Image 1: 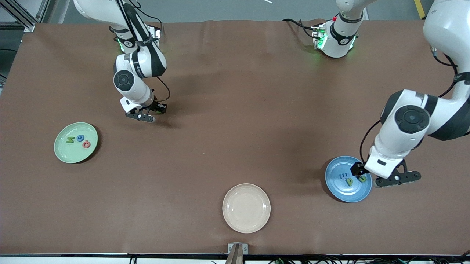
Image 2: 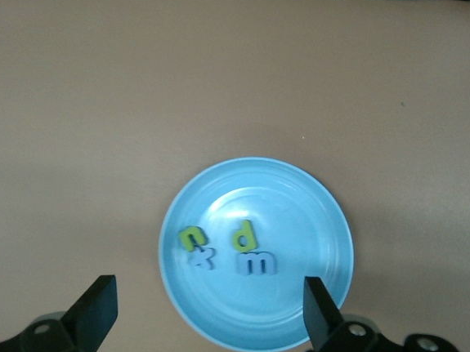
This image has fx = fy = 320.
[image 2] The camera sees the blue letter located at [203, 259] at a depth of 13.6 inches.
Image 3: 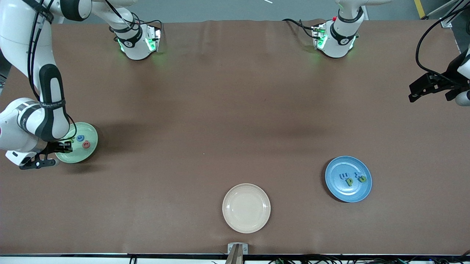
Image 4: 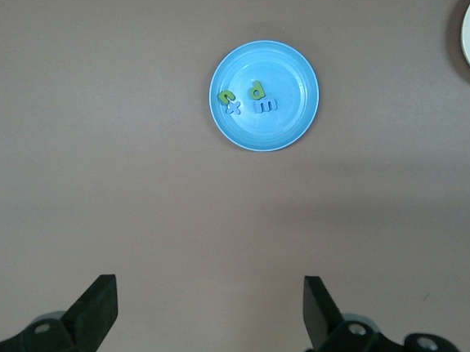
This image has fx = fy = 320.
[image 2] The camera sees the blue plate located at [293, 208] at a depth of 13.2 inches.
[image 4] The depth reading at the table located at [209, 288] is 26.0 inches.
